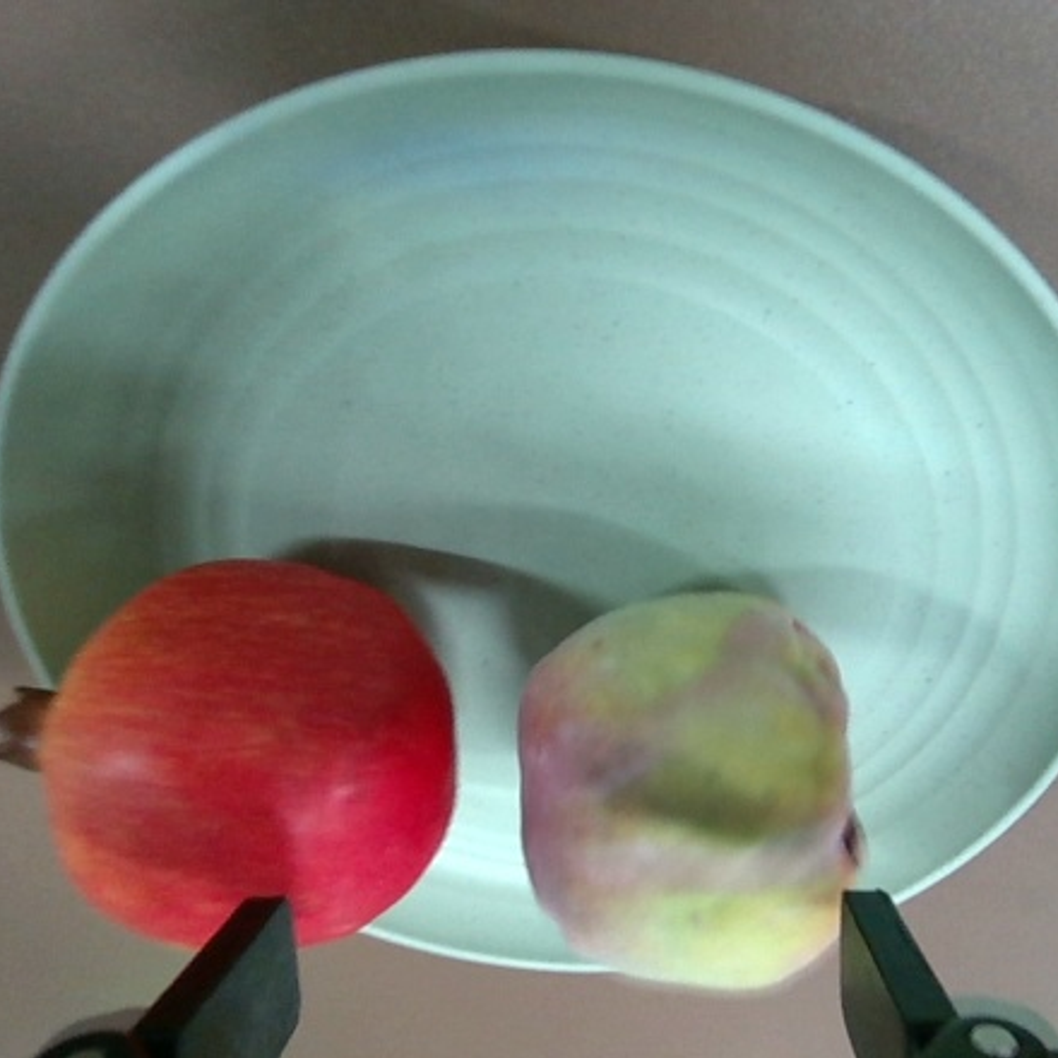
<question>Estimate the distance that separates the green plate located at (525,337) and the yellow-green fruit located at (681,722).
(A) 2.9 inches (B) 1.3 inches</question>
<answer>A</answer>
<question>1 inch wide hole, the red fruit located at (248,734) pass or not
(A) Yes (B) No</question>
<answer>B</answer>
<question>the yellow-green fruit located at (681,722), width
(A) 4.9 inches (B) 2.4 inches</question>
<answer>B</answer>
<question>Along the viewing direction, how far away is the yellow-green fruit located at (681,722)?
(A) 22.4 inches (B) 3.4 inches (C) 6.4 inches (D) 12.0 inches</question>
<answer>C</answer>
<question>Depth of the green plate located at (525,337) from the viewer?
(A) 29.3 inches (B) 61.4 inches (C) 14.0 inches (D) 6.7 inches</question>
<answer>D</answer>
